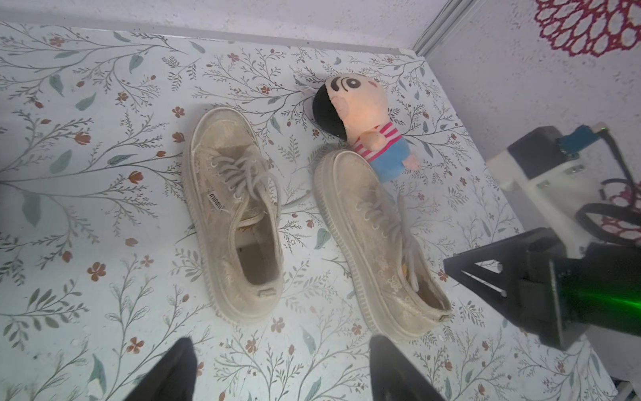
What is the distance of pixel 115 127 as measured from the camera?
30.1 cm

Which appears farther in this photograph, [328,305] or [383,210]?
[383,210]

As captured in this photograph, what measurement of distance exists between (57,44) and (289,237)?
38.6 centimetres

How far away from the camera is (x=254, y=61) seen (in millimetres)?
438

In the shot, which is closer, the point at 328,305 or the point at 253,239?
the point at 253,239

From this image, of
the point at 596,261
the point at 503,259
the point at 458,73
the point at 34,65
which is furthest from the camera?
the point at 458,73

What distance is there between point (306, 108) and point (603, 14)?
1.623 feet

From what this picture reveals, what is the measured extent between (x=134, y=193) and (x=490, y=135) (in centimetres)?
69.7

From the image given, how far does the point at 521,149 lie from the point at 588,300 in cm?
11.4

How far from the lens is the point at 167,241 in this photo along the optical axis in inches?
11.03

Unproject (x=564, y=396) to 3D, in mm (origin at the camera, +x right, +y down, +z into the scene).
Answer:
(352, 267, 438)

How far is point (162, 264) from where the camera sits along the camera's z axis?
0.270m

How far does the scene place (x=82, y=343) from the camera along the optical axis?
218 mm

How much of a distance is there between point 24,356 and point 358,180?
0.374 m

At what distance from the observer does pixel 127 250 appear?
0.854 feet

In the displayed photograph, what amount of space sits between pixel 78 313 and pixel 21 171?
0.156m

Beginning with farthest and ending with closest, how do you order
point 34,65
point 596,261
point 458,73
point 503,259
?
point 458,73
point 34,65
point 503,259
point 596,261

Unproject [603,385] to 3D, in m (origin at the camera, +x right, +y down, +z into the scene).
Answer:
(0.442, 0.273, 0.482)

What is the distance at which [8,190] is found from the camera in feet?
0.765

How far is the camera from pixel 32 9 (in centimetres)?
31.1

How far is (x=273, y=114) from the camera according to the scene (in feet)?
1.351

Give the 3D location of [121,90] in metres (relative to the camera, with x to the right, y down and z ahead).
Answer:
(-0.262, -0.136, 0.322)
